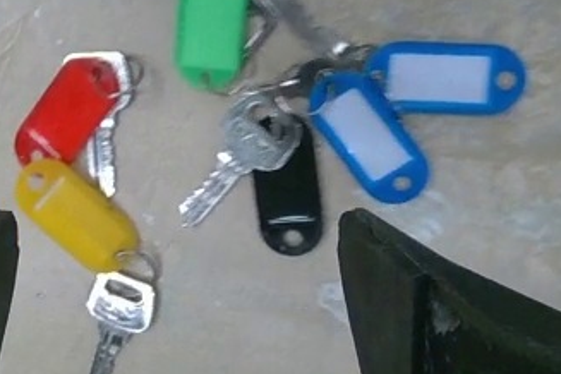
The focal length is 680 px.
Along the approach axis only, how far from the fingertips to the green tag at 215,14? Roughly is fine. Write numbers in words. Nine centimetres.
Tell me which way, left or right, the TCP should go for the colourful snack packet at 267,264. Can't see any colourful snack packet.
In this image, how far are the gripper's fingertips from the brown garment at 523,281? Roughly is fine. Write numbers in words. Brown garment not found.
